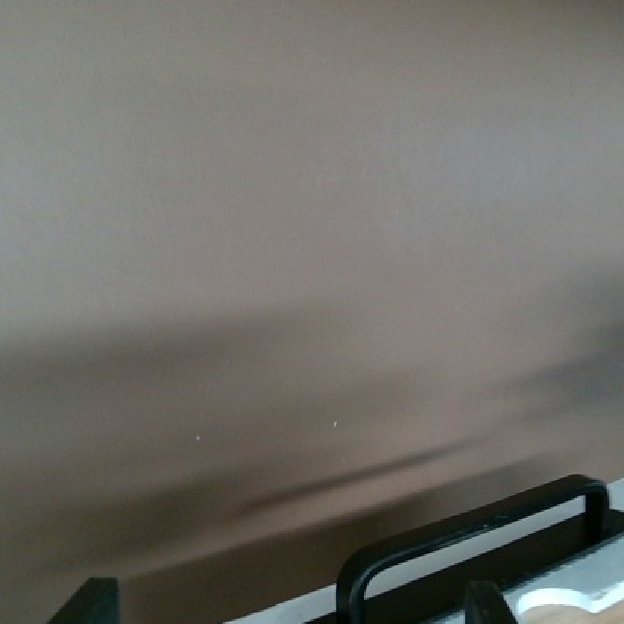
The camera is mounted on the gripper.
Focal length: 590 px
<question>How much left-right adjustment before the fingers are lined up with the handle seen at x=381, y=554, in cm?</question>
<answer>3cm right</answer>
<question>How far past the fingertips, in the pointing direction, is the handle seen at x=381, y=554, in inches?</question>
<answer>3in</answer>
